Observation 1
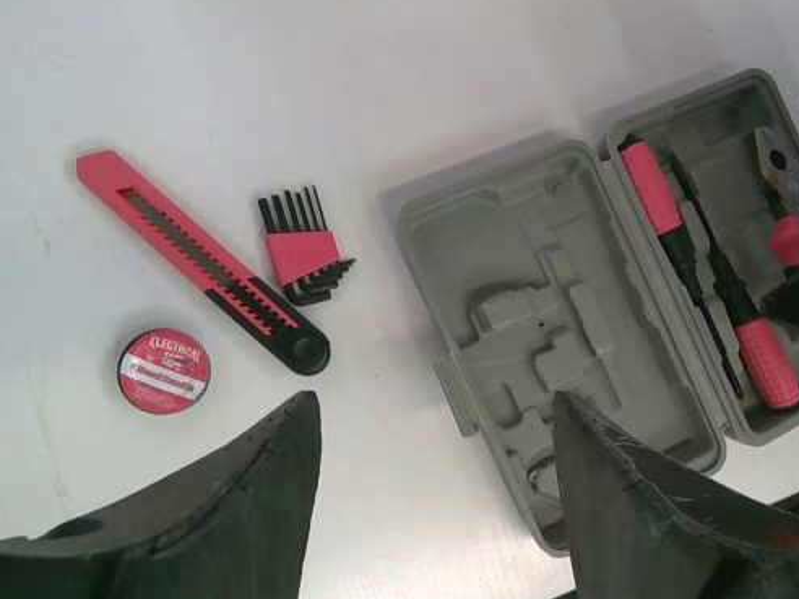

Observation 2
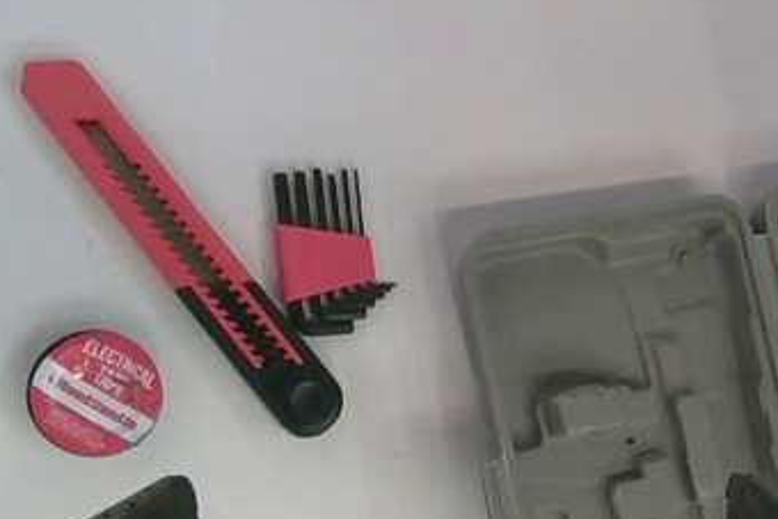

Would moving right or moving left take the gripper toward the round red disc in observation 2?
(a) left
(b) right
a
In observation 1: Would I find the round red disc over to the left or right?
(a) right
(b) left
b
